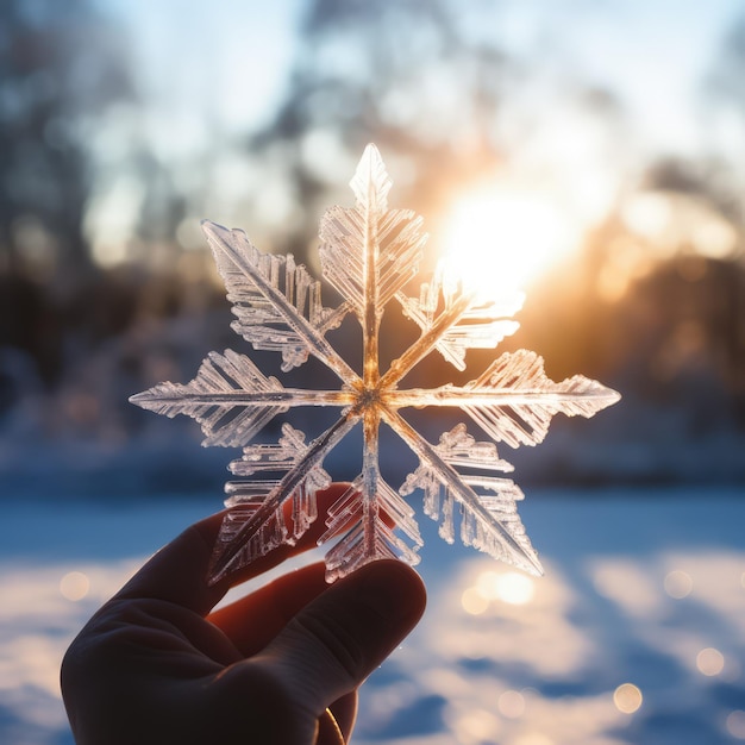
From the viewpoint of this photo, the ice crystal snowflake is 284mm away.
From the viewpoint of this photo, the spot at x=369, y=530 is 285mm away.
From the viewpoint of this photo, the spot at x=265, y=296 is 288mm away.
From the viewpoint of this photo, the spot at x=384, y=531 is 286mm away.
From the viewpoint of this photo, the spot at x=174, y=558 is 293mm away.
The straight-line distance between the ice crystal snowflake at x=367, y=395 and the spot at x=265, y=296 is 36mm.
